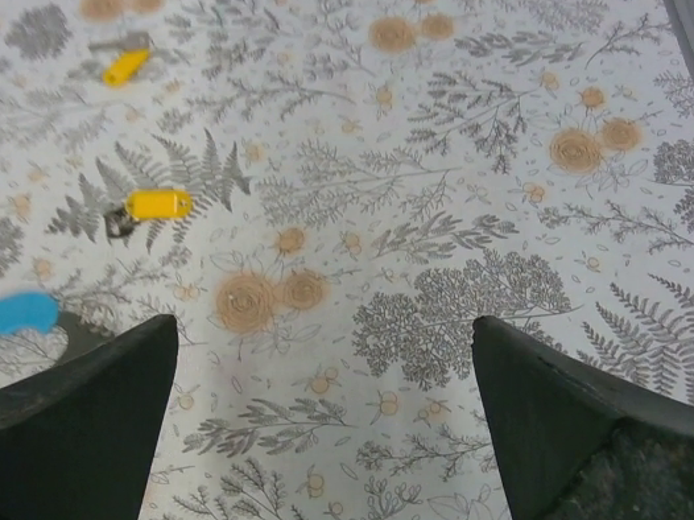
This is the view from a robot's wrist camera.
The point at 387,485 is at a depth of 0.32 metres.
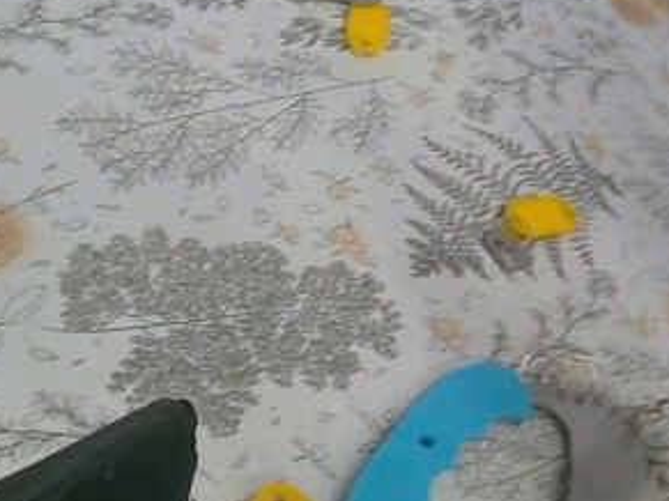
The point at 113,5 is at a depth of 0.43 metres.
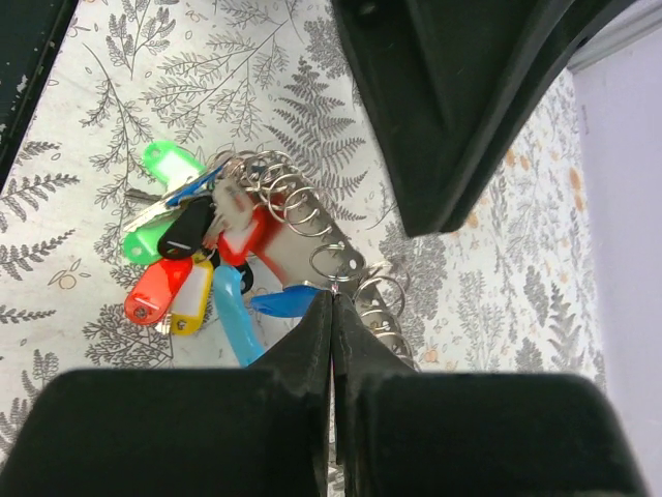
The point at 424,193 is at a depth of 0.13 metres.
